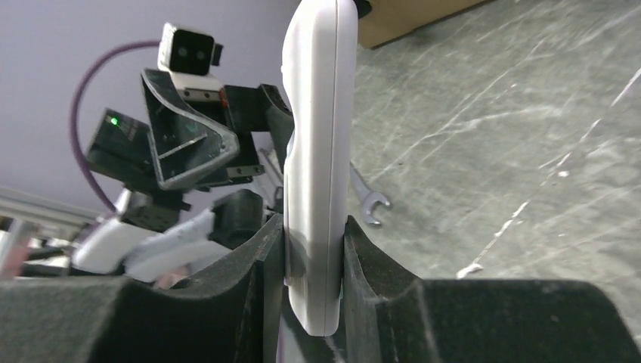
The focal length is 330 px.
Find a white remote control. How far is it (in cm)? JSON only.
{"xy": [319, 47], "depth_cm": 8.9}
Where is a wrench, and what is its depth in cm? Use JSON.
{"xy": [370, 197], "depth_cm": 47.5}
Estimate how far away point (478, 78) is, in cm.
42.7
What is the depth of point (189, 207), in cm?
40.5
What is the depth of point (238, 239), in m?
0.470
